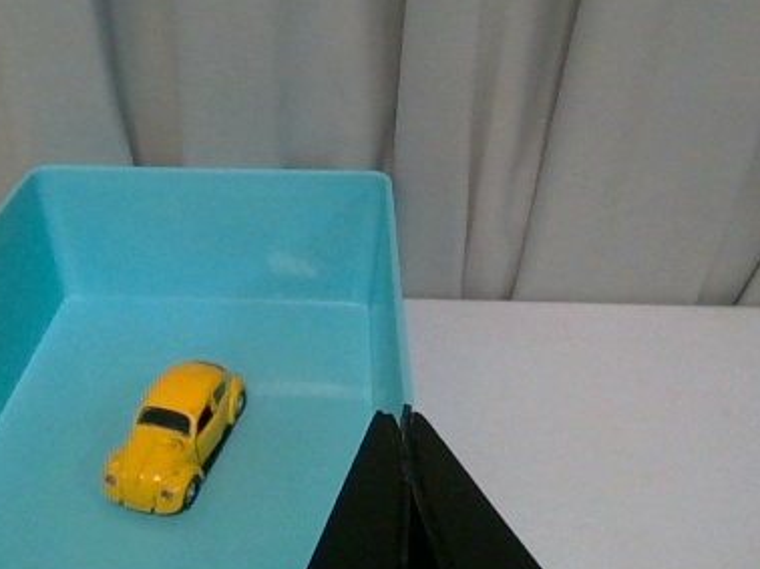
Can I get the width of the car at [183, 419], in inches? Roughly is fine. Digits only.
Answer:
2
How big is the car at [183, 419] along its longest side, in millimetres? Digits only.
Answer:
89
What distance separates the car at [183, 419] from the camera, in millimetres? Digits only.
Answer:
414
